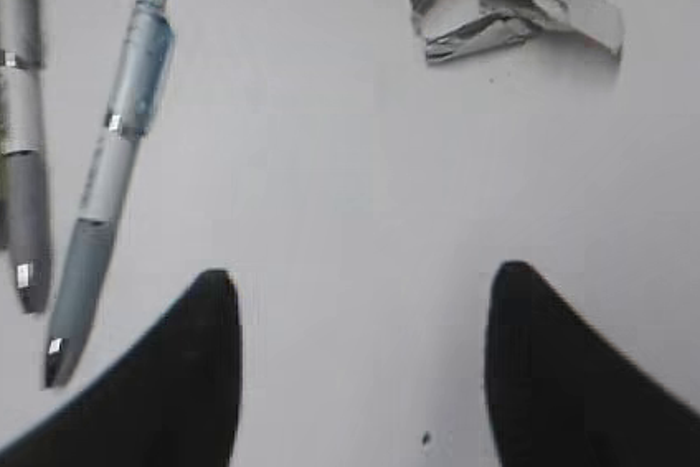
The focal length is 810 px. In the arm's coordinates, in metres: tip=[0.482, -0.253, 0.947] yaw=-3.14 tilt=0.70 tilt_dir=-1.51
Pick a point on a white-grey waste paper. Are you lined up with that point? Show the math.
White-grey waste paper: at (474, 2)
Going straight down, the gripper lands at: (383, 364)
Gap right in the picture ~ 0.034 m
Gap up in the picture ~ 0.126 m
Picture right, in the arm's axes = (cos(yaw), sin(yaw)) = (cos(-3.14), sin(-3.14)) = (-1.000, -0.002)
Picture up, in the arm's axes = (-sin(yaw), cos(yaw)) = (0.002, -1.000)
Move = gap right * picture right + gap up * picture up = 0.034 * (-1.000, -0.002) + 0.126 * (0.002, -1.000) = (-0.034, -0.126) m
Goal = tip + move = (0.482, -0.253) + (-0.034, -0.126) = (0.448, -0.379) m
Distance to move = sqrt((-0.034)**2 + (-0.126)**2) = 0.131 m
Lined up (within 0.02 m)? 0.131 >= 0.02, so no
